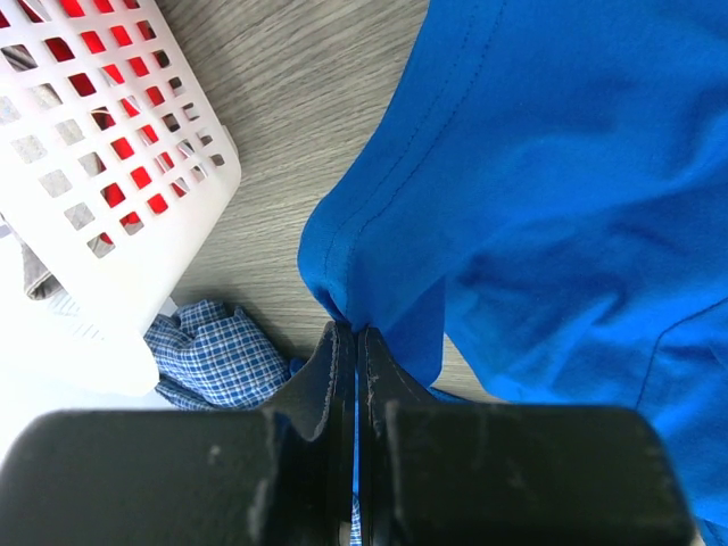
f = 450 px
Seen from the camera, of the spot at pixel (69, 523) and the spot at pixel (331, 303) the further one is the spot at pixel (331, 303).
Looking through the camera, the spot at pixel (705, 395) is about 7.0 inches away.
The spot at pixel (331, 303) and the spot at pixel (671, 120) are 4.9 inches apart.
The z-distance from the camera to the spot at pixel (671, 120) is 5.2 inches.
